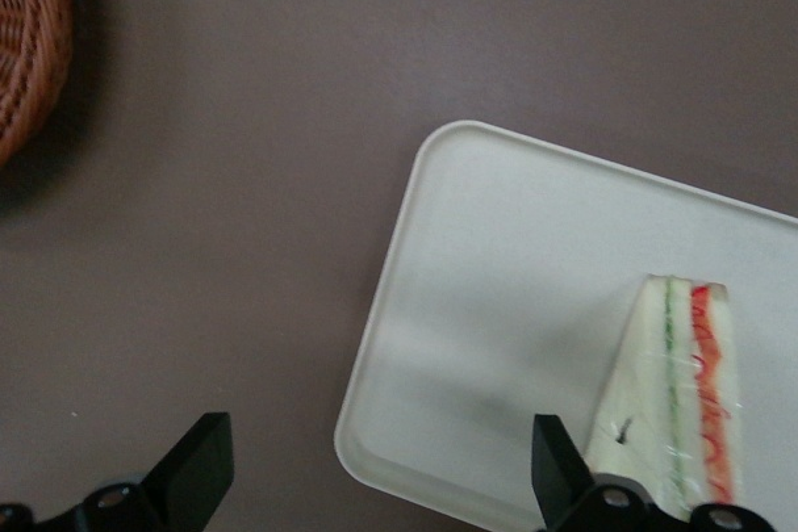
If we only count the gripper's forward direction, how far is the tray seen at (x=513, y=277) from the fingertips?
18.0 centimeters
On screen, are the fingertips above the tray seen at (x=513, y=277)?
Nope
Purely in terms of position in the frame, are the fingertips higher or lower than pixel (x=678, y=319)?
Lower
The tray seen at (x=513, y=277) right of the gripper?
Yep
